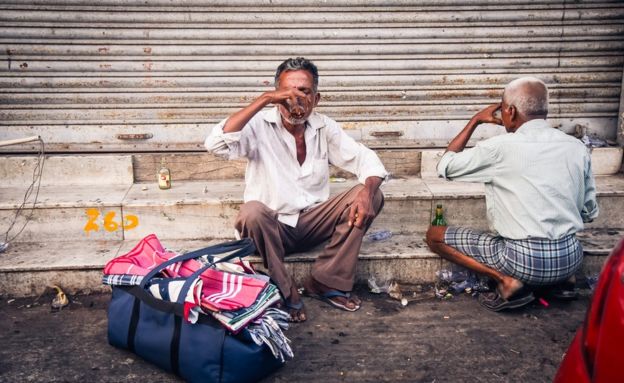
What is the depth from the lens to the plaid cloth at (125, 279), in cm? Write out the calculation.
Edges: (102, 280), (142, 279)
Physical size across the line of sight: about 23.1 cm
Apparent size = sqrt((142 - 102)^2 + (280 - 279)^2) = 40 px
Focal length: about 570 px
Distance = focal length * physical size / apparent size = 570 * 23.1 / 40 = 329.2 cm
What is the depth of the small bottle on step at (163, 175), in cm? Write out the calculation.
Edges: (163, 156), (164, 189)
Physical size across the line of sight: about 28.8 cm
Apparent size = sqrt((164 - 163)^2 + (189 - 156)^2) = 33 px
Distance = focal length * physical size / apparent size = 570 * 28.8 / 33 = 497.5 cm
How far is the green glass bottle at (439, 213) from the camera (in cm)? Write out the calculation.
Edges: (438, 204), (438, 226)
Physical size across the line of sight: about 18.0 cm
Apparent size = 226 - 204 = 22 px
Distance = focal length * physical size / apparent size = 570 * 18.0 / 22 = 466.4 cm
